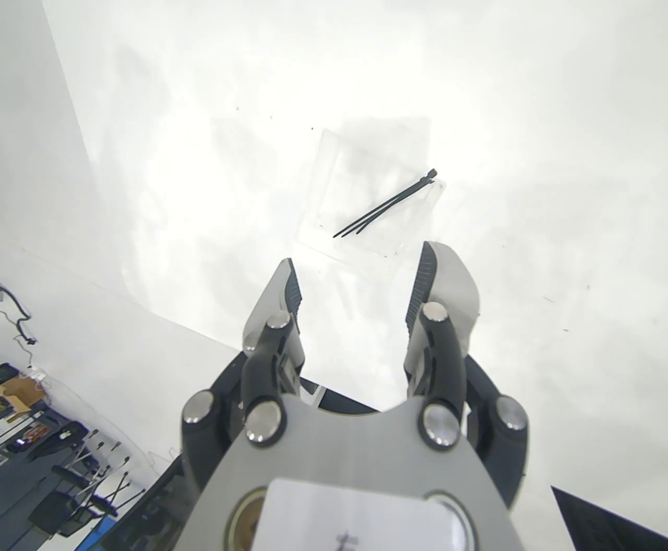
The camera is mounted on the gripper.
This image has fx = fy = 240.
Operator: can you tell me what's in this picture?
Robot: a two-fingered robot gripper is over a white surface with a few thin black zip ties on a clear square item, and some office clutter is visible at the lower left.
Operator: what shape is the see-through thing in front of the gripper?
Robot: roughly square
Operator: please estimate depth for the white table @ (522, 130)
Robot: Roughly 16.5cm.
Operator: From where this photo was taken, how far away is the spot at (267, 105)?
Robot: Roughly 20.2cm.
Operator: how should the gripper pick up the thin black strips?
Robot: pinch them together across the middle
